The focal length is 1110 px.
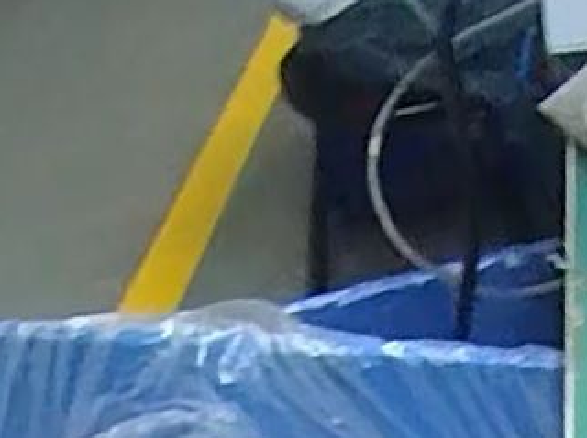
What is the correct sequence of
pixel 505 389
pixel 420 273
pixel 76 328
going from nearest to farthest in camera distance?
pixel 505 389 → pixel 76 328 → pixel 420 273

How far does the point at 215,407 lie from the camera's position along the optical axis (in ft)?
2.540

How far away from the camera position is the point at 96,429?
81.2 centimetres

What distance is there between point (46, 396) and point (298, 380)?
0.649 feet

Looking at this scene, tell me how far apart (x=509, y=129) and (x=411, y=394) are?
0.617 meters

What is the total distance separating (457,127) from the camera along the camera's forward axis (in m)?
1.257

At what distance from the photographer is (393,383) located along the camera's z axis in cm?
75.4

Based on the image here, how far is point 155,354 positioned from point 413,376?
0.588ft

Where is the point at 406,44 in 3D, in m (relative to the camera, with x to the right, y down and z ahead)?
(0.119, -0.183, 1.187)

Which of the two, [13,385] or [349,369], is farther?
[13,385]

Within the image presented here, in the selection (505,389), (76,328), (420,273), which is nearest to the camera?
(505,389)

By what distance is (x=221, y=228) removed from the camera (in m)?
1.761

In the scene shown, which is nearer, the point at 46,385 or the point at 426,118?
the point at 46,385

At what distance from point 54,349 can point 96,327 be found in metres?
0.037

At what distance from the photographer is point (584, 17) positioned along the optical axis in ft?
2.161

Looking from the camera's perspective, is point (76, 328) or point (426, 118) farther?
point (426, 118)

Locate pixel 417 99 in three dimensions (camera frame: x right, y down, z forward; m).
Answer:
(0.131, -0.126, 1.185)

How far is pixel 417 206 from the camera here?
1395 millimetres

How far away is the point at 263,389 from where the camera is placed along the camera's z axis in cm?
76.5

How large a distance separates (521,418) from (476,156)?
63.0 cm

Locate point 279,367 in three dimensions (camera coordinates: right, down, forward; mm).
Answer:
(-9, 100, 754)

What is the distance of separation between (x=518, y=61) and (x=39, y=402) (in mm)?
619

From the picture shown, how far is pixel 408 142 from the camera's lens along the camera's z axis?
1.263m
